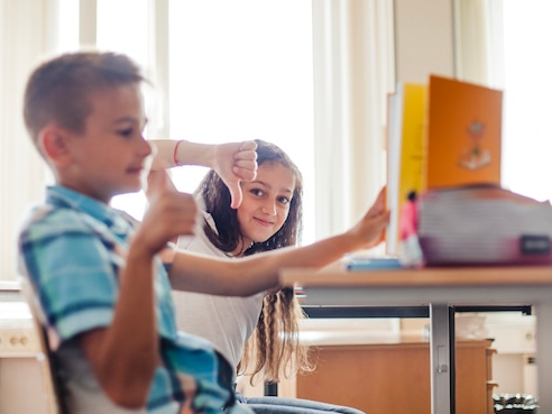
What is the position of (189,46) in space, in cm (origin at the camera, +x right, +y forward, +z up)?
(-43, 390, 80)

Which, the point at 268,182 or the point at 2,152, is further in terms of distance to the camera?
the point at 2,152

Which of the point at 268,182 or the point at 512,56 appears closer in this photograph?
the point at 268,182

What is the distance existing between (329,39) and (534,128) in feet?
3.55

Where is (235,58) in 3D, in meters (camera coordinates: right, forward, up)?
(-0.21, 3.93, 0.74)

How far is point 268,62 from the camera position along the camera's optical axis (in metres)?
3.93

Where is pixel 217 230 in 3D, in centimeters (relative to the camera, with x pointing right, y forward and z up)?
(-15, 198, -6)

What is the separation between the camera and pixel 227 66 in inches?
154

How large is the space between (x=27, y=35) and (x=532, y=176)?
8.22 ft

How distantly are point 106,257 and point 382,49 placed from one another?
301 centimetres

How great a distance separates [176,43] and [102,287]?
3176 mm

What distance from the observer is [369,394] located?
2.87 meters

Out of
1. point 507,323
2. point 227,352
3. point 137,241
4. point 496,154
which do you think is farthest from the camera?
point 507,323

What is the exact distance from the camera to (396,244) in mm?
1196

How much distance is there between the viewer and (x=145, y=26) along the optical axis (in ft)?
12.6

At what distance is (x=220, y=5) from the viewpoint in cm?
397

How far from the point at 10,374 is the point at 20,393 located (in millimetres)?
98

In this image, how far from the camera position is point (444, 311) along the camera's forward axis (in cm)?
244

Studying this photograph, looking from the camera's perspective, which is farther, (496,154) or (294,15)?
(294,15)

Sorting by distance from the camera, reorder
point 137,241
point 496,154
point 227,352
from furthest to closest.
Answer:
1. point 227,352
2. point 496,154
3. point 137,241

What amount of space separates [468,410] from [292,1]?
2.18m

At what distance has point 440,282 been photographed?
3.07 feet

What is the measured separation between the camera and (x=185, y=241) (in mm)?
1892
